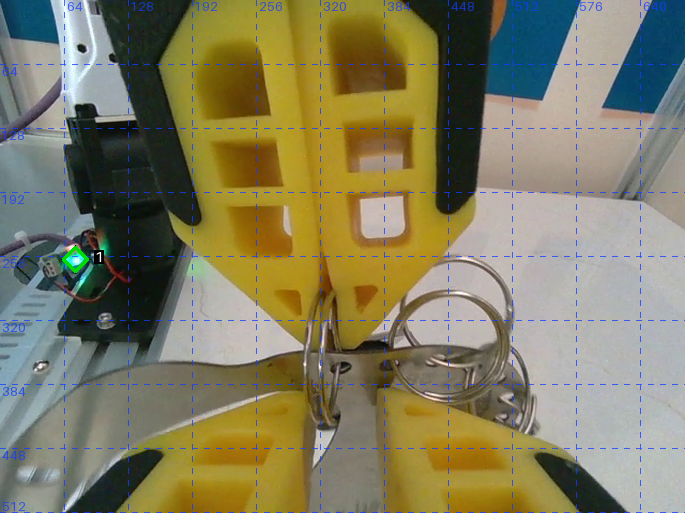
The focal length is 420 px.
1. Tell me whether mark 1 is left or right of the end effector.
Left.
